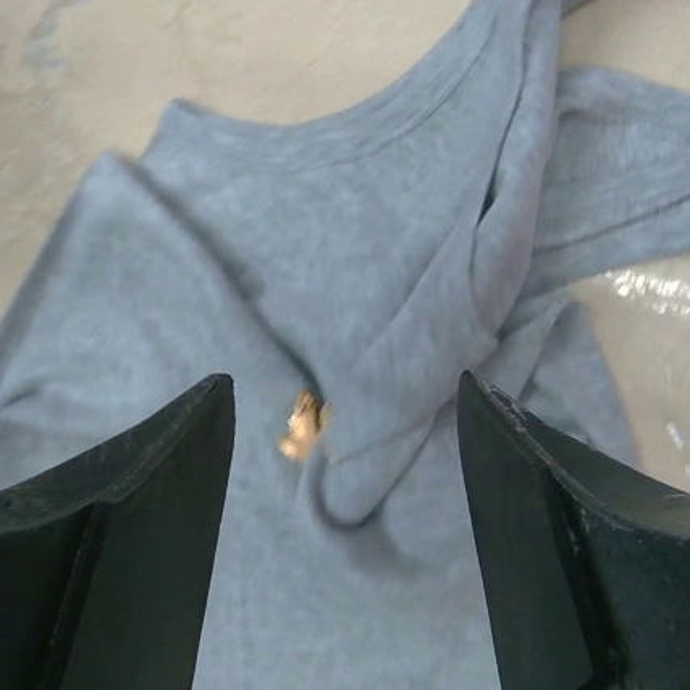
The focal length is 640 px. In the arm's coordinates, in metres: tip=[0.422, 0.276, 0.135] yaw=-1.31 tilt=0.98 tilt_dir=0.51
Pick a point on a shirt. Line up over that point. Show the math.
Shirt: at (304, 238)
Going straight down, the gripper lands at: (417, 376)
Gap right in the picture ≈ -0.059 m
Gap up in the picture ≈ 0.057 m
Picture right, in the arm's axes = (cos(yaw), sin(yaw)) = (cos(-1.31), sin(-1.31)) = (0.258, -0.966)
Picture up, in the arm's axes = (-sin(yaw), cos(yaw)) = (0.966, 0.258)
Move = gap right × picture right + gap up × picture up = -0.059 × (0.258, -0.966) + 0.057 × (0.966, 0.258) = (0.040, 0.072) m
Target = tip + move = (0.422, 0.276) + (0.040, 0.072) = (0.462, 0.348) m
Distance to move = √(0.040² + 0.072²) = 0.082 m
Lined up already (within 0.02 m)? 0.082 ≥ 0.02, so no
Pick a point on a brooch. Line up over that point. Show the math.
Brooch: at (302, 424)
Going straight down, the gripper lands at: (417, 376)
Gap right in the picture ≈ -0.053 m
Gap up in the picture ≈ -0.021 m
Picture right, in the arm's axes = (cos(yaw), sin(yaw)) = (cos(-1.31), sin(-1.31)) = (0.258, -0.966)
Picture up, in the arm's axes = (-sin(yaw), cos(yaw)) = (0.966, 0.258)
Move = gap right × picture right + gap up × picture up = -0.053 × (0.258, -0.966) + (-0.021) × (0.966, 0.258) = (-0.034, 0.046) m
Target = tip + move = (0.422, 0.276) + (-0.034, 0.046) = (0.388, 0.322) m
Distance to move = √((-0.034)² + 0.046²) = 0.057 m
Lined up already (within 0.02 m)? 0.057 ≥ 0.02, so no
